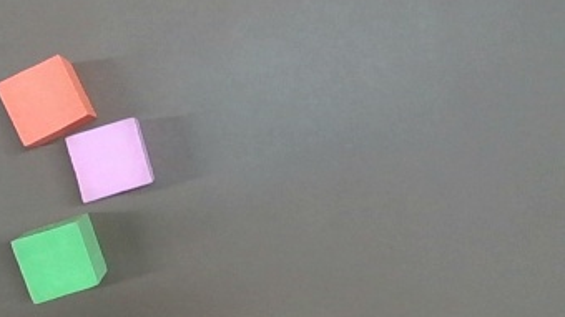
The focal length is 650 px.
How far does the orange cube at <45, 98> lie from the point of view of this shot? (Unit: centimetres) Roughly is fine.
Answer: 56 centimetres
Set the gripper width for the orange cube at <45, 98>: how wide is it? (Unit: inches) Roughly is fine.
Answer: 3 inches
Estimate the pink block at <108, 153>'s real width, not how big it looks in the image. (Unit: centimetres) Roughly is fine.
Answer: 6 centimetres
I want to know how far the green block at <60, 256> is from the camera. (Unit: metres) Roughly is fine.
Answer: 0.55 metres
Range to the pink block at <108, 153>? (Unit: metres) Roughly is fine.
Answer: 0.56 metres
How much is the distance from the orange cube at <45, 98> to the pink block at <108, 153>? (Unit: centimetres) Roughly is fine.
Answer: 7 centimetres
